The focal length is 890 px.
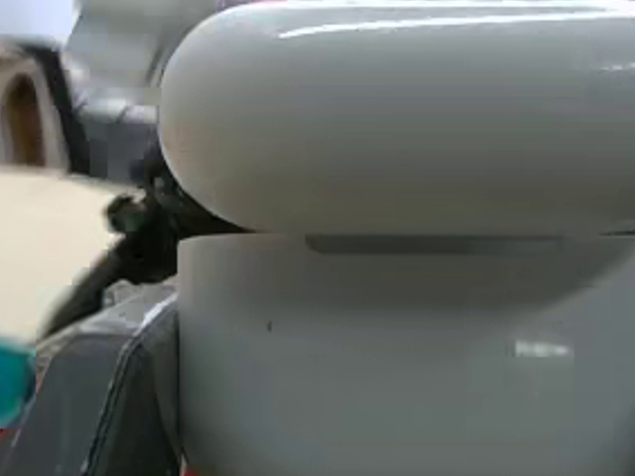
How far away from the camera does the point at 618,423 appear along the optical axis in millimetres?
83

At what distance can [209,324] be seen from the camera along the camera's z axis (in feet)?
0.296

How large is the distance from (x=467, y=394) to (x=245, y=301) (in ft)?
0.077

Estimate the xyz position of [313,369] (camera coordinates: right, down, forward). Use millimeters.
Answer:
(-1, 13, 86)

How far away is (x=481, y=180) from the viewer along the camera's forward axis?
0.252 ft

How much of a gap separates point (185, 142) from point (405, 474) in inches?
1.47

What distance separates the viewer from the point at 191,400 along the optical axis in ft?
0.296

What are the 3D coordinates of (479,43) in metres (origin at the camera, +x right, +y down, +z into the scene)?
(0.014, -0.017, 0.076)

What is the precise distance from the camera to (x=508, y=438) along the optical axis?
8.3 cm

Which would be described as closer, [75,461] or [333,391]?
[75,461]

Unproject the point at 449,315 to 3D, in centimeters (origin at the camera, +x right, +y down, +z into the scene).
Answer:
(1.3, 0.7, 8.5)

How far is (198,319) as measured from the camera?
9.1 cm

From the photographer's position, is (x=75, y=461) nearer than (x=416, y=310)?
Yes

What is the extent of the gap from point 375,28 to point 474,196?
0.056 feet

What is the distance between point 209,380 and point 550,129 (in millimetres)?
41

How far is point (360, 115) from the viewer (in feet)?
0.248

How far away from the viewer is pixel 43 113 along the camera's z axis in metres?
1.200

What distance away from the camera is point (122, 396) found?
7.4 centimetres
